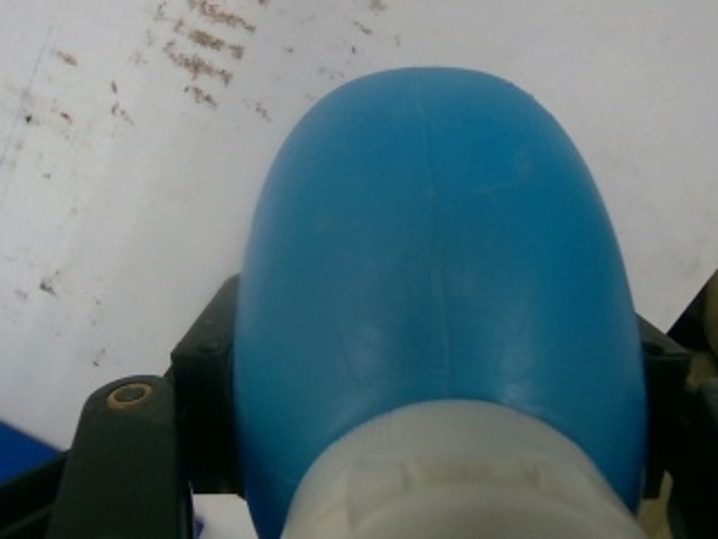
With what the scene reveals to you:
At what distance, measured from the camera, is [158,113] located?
0.686 ft

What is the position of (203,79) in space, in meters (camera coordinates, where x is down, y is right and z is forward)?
(-0.080, -0.066, 0.205)

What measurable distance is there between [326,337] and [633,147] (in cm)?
19.1

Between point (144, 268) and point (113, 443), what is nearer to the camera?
point (113, 443)

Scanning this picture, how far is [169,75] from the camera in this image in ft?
0.67

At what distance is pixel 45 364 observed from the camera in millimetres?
238

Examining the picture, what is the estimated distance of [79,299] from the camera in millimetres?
230

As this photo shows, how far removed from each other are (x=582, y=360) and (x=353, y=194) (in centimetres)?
4.1

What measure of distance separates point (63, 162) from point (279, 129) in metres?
0.10

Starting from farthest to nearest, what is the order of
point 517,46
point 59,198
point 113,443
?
point 59,198 > point 517,46 > point 113,443

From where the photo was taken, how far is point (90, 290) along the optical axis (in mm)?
229

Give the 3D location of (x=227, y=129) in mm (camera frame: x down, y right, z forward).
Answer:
(-60, -56, 209)

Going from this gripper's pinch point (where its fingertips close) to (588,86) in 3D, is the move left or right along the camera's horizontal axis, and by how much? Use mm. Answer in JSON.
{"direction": "right", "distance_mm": 85}

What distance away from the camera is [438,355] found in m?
0.07

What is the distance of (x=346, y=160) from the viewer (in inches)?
3.12

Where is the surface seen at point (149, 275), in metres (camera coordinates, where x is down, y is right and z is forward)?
(0.003, -0.097, 0.225)

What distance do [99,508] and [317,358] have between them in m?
0.03

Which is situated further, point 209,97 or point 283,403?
point 209,97

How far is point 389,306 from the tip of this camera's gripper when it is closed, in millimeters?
45

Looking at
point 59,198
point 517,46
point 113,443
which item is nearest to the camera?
point 113,443

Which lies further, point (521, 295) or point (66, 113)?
point (66, 113)

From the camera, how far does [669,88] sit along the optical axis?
19.8cm

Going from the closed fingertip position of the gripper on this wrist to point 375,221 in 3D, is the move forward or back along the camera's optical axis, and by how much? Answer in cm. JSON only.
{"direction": "back", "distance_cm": 4.0}

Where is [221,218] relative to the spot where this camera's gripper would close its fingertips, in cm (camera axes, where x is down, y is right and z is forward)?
(-3.0, -7.1, 10.5)

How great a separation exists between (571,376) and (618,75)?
0.586 ft

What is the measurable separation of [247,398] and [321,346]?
1.5 cm

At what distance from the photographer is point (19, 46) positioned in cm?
20.6
